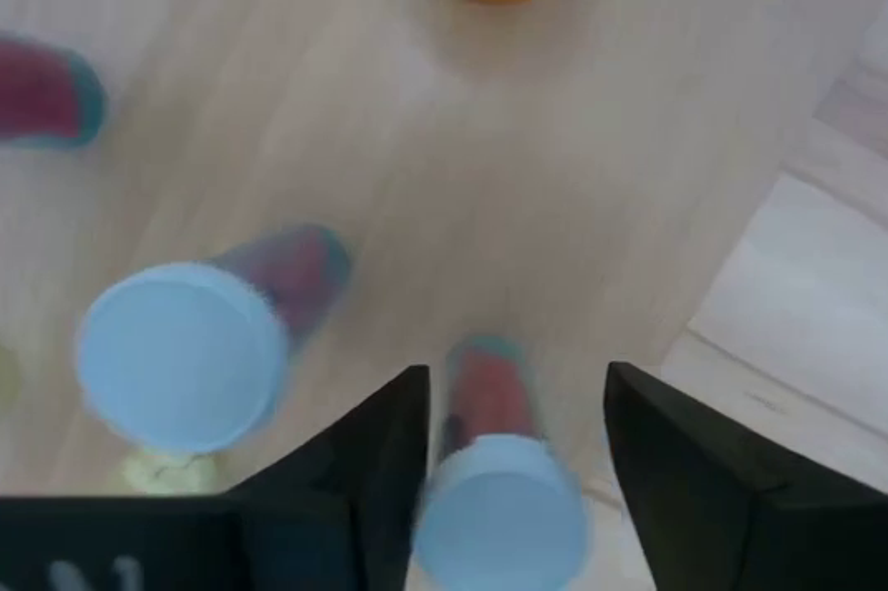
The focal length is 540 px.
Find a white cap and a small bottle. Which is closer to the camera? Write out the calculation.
White cap: at (184, 336), depth ≈ 7.0 cm
Small bottle: at (19, 93), depth ≈ 10.0 cm
Compare the depths: 7.0 < 10.0
Closer to the camera: white cap
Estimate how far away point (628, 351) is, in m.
0.137
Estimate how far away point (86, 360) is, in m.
0.070
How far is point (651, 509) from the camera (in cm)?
8.3
